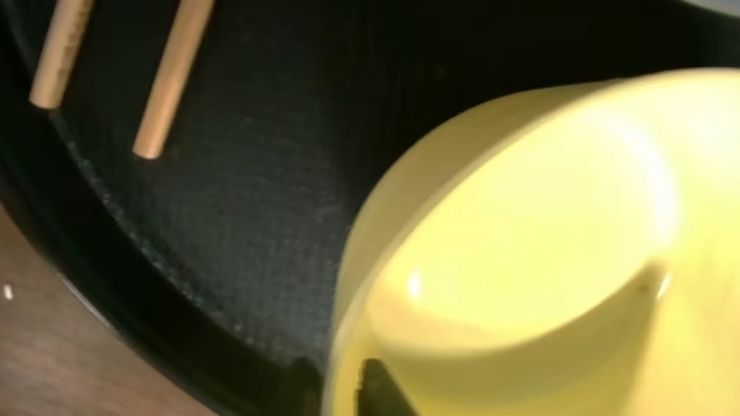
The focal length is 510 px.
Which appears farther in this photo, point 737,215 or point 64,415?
point 64,415

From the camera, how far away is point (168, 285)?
6.74 inches

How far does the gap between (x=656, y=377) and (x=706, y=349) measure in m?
0.014

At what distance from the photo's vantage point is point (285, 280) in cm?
16.8

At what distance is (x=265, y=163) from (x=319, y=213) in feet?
0.075

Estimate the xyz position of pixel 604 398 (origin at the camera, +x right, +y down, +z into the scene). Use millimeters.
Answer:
(63, 51, 141)

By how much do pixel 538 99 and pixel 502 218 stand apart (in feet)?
0.102

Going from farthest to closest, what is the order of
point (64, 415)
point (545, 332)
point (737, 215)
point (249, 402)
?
1. point (64, 415)
2. point (249, 402)
3. point (545, 332)
4. point (737, 215)

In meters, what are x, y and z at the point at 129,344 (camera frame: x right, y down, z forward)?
(-0.079, 0.045, 0.161)

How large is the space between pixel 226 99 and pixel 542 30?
0.289ft

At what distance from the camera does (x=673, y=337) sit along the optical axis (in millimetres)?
138

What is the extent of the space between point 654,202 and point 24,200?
0.178m

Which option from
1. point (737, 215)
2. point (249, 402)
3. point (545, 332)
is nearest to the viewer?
point (737, 215)

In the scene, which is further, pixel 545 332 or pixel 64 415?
pixel 64 415

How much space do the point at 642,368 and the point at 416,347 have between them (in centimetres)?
6.0

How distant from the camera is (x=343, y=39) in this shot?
0.136 m

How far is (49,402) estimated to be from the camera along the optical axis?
0.688 feet

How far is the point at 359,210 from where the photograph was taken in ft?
0.511

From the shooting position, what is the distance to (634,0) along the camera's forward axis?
0.127 metres

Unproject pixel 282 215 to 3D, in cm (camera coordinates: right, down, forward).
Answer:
(-2.8, 0.2, 15.9)

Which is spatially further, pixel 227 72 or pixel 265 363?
pixel 265 363

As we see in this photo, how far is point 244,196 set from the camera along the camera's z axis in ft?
0.516

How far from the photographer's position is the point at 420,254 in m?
0.134
